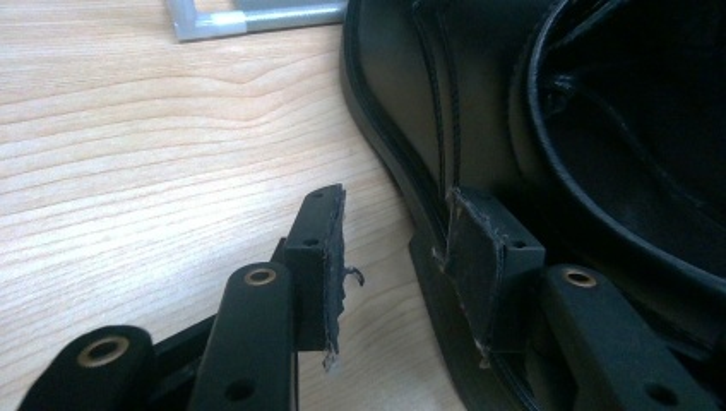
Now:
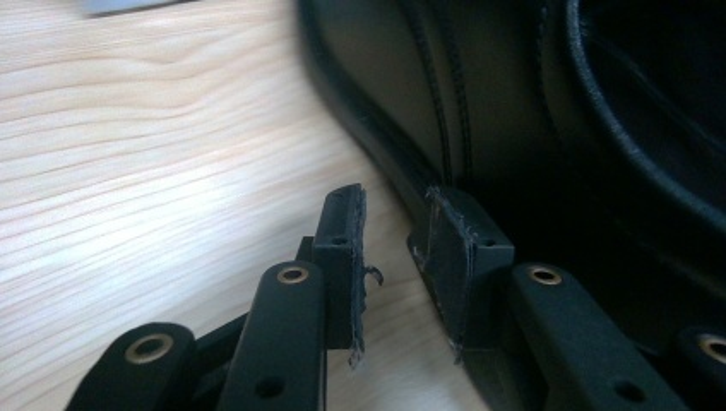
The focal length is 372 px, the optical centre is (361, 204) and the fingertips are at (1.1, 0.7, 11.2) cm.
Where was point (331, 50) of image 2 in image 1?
[367, 78]
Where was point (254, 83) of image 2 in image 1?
[311, 104]
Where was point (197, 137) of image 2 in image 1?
[263, 146]
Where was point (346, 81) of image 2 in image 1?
[374, 104]
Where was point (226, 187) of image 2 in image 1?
[278, 190]
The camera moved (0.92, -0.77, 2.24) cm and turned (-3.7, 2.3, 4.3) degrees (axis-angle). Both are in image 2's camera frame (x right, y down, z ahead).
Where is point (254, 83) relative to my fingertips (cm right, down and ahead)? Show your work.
Match in image 1: (311, 104)
Lens distortion: small
With the camera's turn undone = (311, 104) rotated by (3.7, -2.3, -4.3) degrees = (286, 82)
Shift in x = 286 - 254 = 32 px
Pixels from centre = 286 - 361 = -75 px
Depth = (focal length × move right - pixels from centre × move ahead) / shift = (372 × 0.92 - (-75) × 2.24) / 32 = (342.24 - (-168)) / 32 = 510.24 / 32 = 15.9 cm
Right of the camera = (x - centre x) × depth / focal length = (254 - 361) × 15.9 / 372 = -4.6 cm
Down from the camera = (y - centre y) × depth / focal length = (83 - 204) × 15.9 / 372 = -5.2 cm
From the fingertips = (right, down, depth) - fingertips = (-4.6, -5.2, 15.9) - (1.1, 0.7, 11.2) = (-5.7, -5.9, 4.7) cm
Between the fingers? no
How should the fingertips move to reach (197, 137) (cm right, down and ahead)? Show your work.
Match in image 1: (263, 146)
Lens distortion: small
With the camera's turn undone = (263, 146) rotated by (3.7, -2.3, -4.3) degrees = (240, 129)
Shift in x = 240 - 197 = 43 px
Pixels from centre = 240 - 361 = -121 px
Depth = (focal length × move right - pixels from centre × move ahead) / shift = (372 × 0.92 - (-121) × 2.24) / 43 = (342.24 - (-271.04)) / 43 = 613.28 / 43 = 14.3 cm
Right of the camera = (x - centre x) × depth / focal length = (197 - 361) × 14.3 / 372 = -6.3 cm
Down from the camera = (y - centre y) × depth / focal length = (137 - 204) × 14.3 / 372 = -2.6 cm
From the fingertips = (right, down, depth) - fingertips = (-6.3, -2.6, 14.3) - (1.1, 0.7, 11.2) = (-7.4, -3.3, 3.1) cm
Between the fingers? no
